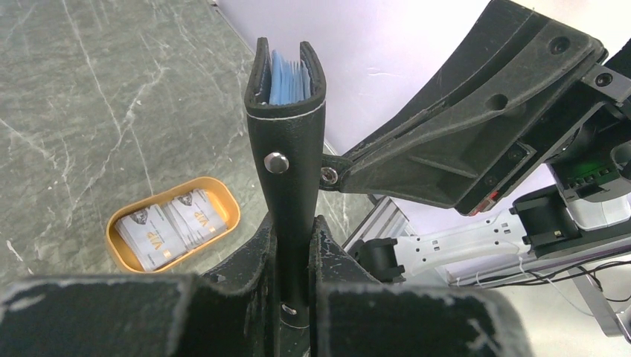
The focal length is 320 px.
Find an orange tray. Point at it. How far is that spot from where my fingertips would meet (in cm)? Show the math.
Where the fingertips would meet: at (301, 218), depth ≈ 14.9 cm
Orange tray: at (222, 200), depth ≈ 55.2 cm
Forward = object depth - fingertip depth = 55.2 - 14.9 = 40.3 cm
Right of the fingertips ≈ -15.3 cm
Down from the fingertips ≈ 1.7 cm
Total distance = √(forward² + right² + down²) = √(40.3² + (-15.3)² + 1.7²) = 43.1 cm
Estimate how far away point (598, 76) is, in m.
0.14
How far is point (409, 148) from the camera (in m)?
0.15
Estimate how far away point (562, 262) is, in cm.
64.6
